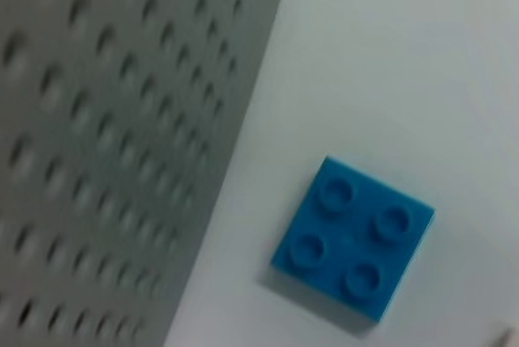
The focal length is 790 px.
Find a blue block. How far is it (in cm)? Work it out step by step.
Position in the image: (354, 233)
Edges: (324, 292), (380, 183)
Span in pixels = √((380 - 324)² + (292 - 183)²) = 123 px
Physical span ≈ 3.1 cm
Depth = focal length × physical span / span in pixels = 790 × 3.1 / 123 = 19.9 cm
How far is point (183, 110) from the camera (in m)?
0.161
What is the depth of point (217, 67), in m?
0.174
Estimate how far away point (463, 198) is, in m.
0.207
